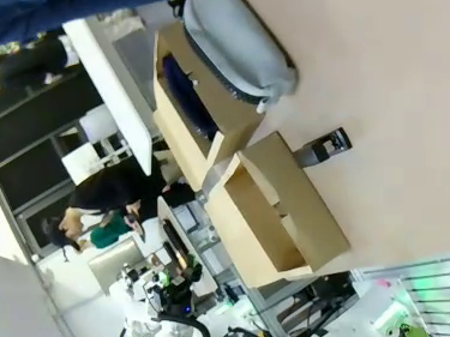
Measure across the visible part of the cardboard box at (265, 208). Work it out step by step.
Physical size: about 24.1 cm
Endpoints: (234, 156), (304, 275)
Size in the image = sqrt((304 - 234)^2 + (275 - 156)^2) = 138 px
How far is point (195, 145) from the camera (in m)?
0.930
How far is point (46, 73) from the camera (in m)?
4.816
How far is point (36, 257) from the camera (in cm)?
567.5
